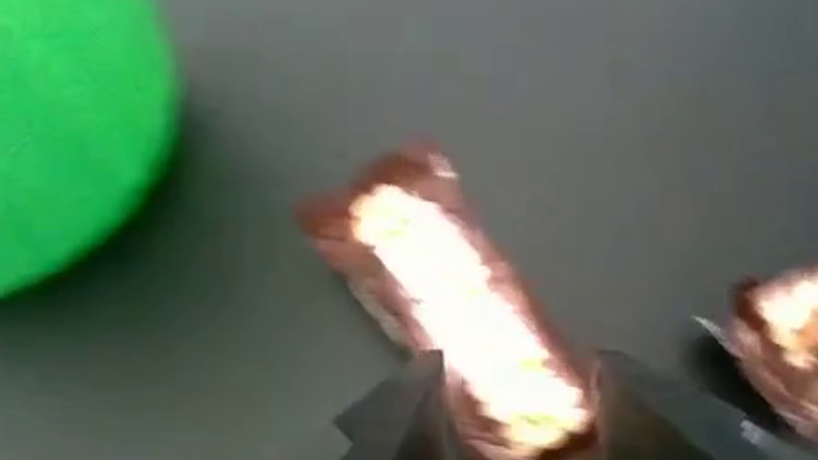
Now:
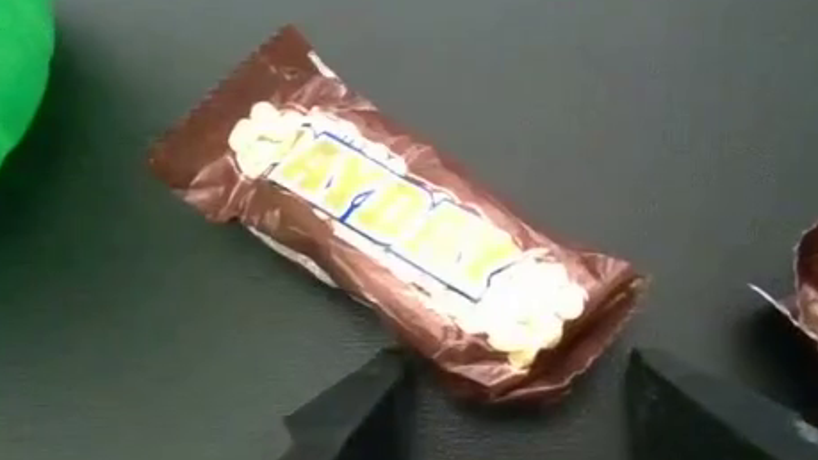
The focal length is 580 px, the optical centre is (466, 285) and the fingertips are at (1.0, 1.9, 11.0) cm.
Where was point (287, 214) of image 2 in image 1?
[381, 286]
